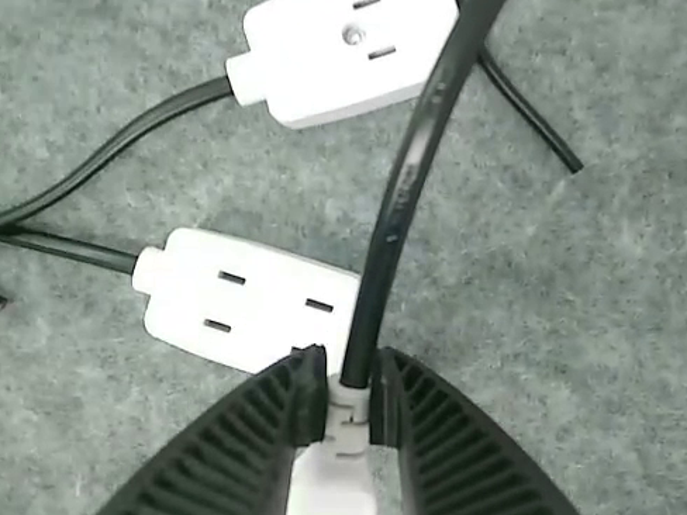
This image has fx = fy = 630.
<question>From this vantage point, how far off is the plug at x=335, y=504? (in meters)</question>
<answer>0.130 meters</answer>
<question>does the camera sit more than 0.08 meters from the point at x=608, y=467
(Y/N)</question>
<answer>Y</answer>
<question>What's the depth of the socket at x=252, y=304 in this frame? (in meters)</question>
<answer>0.153 meters</answer>
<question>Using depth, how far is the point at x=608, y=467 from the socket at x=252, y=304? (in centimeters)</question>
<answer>10.7 centimeters</answer>
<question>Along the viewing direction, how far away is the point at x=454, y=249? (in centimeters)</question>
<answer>17.0 centimeters</answer>
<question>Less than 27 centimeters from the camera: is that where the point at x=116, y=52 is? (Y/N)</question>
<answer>Y</answer>
